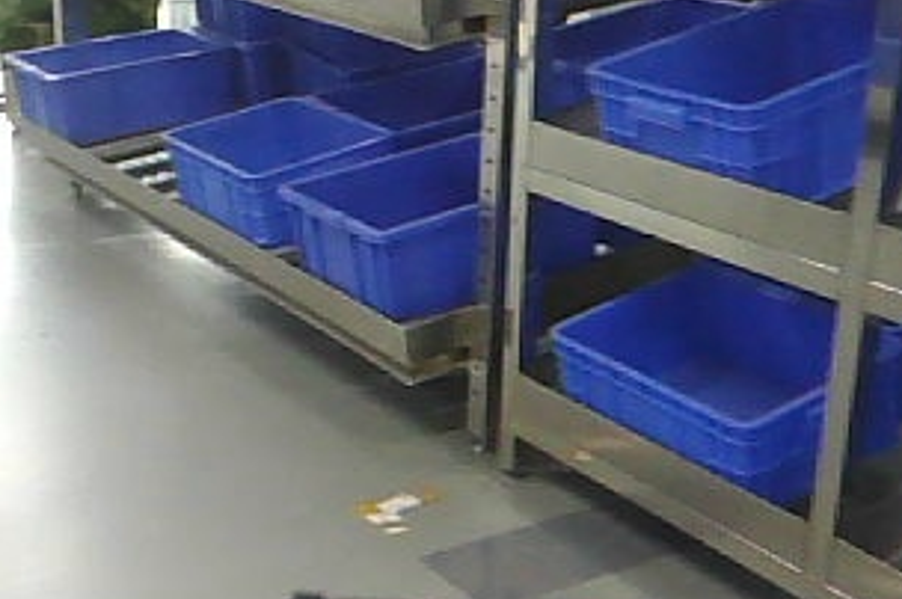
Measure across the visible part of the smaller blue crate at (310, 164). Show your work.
Real size ~ 40.7 cm
Endpoints: (185, 200), (388, 142)
Size in pixels = sqrt((388 - 185)**2 + (200 - 142)**2) = 211 px
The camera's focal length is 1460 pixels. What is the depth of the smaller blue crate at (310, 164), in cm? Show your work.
Distance = focal length * real size / size in pixels = 1460 * 40.7 / 211 = 281.6 cm
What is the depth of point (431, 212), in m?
2.564
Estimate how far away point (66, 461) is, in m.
2.230
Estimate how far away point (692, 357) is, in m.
2.183
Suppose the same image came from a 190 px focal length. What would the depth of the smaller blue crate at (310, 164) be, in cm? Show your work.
Distance = focal length * real size / size in pixels = 190 * 40.7 / 211 = 36.6 cm
